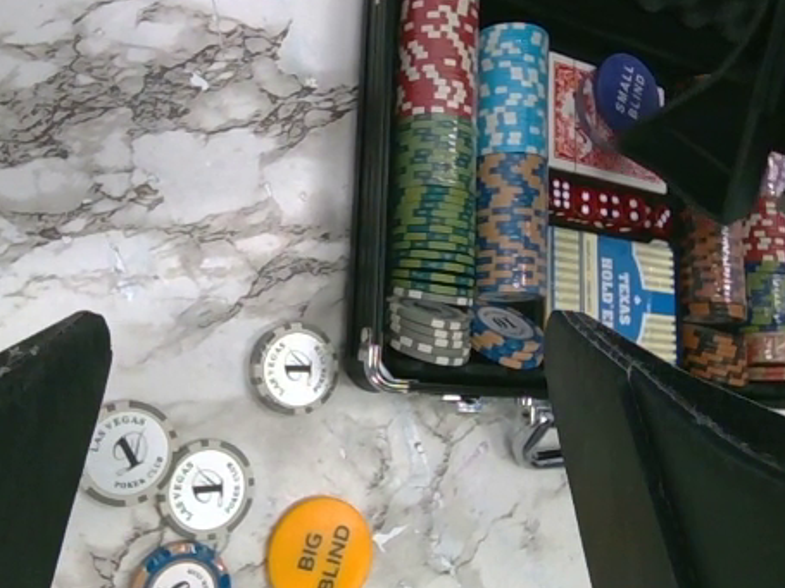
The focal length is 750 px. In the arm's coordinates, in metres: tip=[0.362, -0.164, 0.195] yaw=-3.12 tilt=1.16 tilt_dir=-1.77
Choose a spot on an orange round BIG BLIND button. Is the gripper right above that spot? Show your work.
Orange round BIG BLIND button: pixel (320, 545)
Spot straight below the gripper: (144, 374)
Error right in the picture: about 0.078 m
Error up in the picture: about -0.072 m
Picture right, in the arm's axes = (cos(yaw), sin(yaw)) = (cos(-3.12), sin(-3.12)) = (-1.000, -0.022)
Picture up, in the arm's axes = (-sin(yaw), cos(yaw)) = (0.022, -1.000)
Move = error right * picture right + error up * picture up = 0.078 * (-1.000, -0.022) + (-0.072) * (0.022, -1.000) = (-0.080, 0.070) m
Target = tip + move = (0.362, -0.164) + (-0.080, 0.070) = (0.282, -0.094) m
Length of the move = sqrt((-0.080)^2 + 0.070^2) = 0.106 m
Lined up (within 0.02 m)? 0.106 >= 0.02, so no
